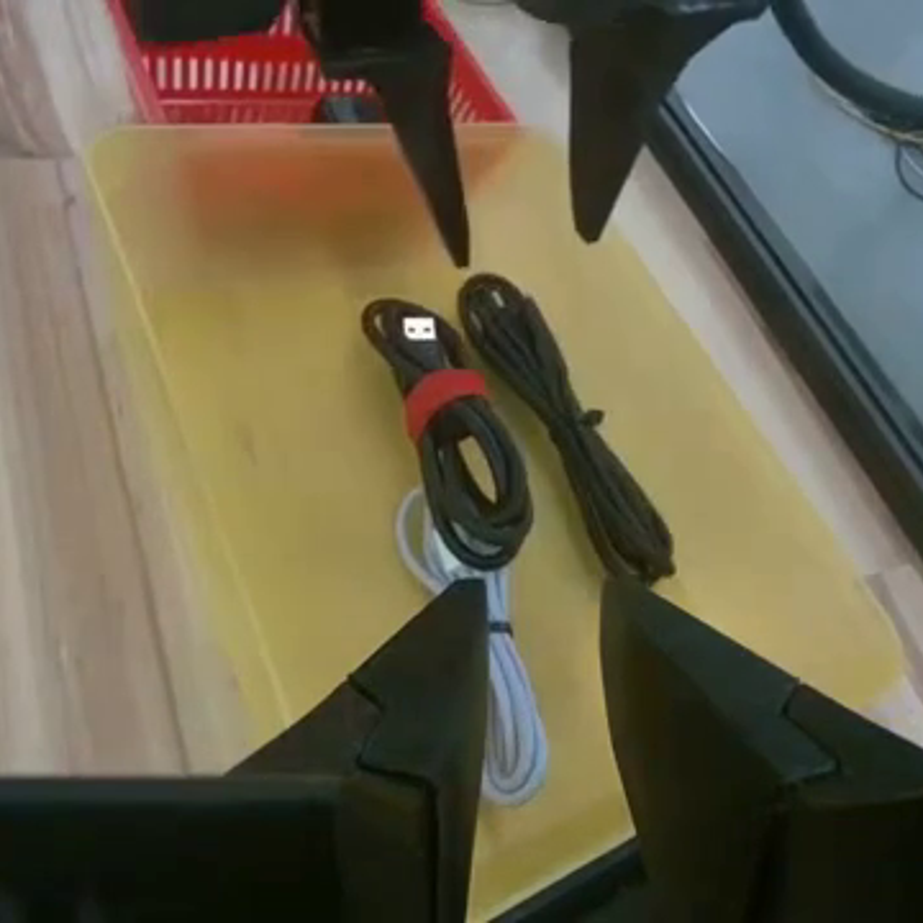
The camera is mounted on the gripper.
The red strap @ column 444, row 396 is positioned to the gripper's left.
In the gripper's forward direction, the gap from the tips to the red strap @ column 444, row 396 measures 7 inches.
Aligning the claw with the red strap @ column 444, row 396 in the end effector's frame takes 1 inch to the left and 1 inch down.
